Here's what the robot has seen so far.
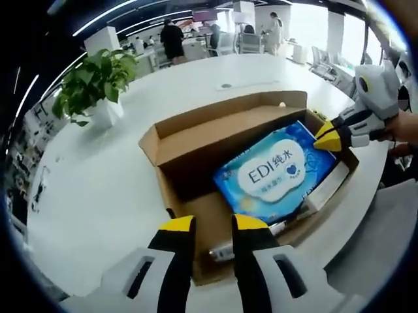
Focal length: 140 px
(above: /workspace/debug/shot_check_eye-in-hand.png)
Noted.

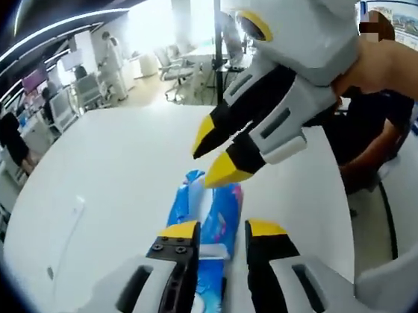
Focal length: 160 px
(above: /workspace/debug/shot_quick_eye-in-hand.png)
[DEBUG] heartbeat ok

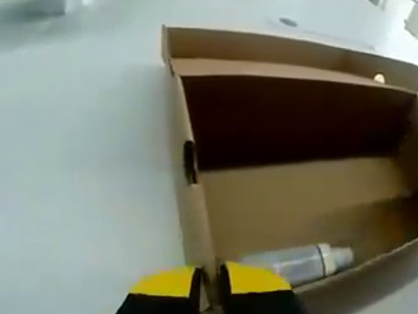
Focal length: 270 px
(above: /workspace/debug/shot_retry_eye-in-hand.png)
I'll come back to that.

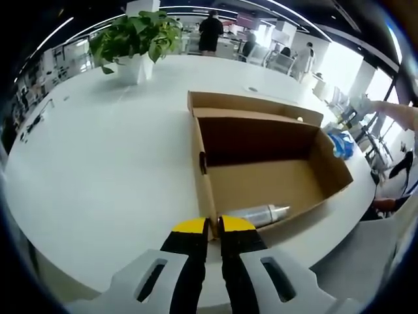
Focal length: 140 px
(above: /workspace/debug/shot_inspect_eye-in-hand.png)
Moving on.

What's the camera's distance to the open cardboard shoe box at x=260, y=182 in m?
0.237 m
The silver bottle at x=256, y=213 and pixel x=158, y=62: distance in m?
0.872 m
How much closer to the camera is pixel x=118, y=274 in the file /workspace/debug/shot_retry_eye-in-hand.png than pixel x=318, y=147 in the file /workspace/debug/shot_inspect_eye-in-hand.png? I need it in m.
0.083 m
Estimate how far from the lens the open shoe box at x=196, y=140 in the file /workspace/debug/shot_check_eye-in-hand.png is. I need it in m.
0.213 m
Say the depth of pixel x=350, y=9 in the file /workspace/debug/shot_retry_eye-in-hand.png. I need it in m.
0.722 m
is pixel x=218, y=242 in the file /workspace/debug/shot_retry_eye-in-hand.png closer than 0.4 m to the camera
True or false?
true
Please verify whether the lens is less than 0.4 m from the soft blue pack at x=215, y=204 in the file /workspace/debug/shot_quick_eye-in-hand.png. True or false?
true
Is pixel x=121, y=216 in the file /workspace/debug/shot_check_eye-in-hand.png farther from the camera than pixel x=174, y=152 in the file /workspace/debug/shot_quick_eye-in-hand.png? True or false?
false
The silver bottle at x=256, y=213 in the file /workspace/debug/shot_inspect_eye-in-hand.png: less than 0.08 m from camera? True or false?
false
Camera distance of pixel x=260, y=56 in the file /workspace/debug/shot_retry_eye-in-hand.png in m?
0.348 m
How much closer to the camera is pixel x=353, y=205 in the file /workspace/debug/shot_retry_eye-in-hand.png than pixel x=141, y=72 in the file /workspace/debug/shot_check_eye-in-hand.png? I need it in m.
1.929 m
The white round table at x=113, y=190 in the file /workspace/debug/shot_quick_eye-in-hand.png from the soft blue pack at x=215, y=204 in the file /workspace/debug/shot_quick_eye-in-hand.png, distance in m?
0.253 m
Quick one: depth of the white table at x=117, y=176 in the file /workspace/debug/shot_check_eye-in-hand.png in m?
0.275 m
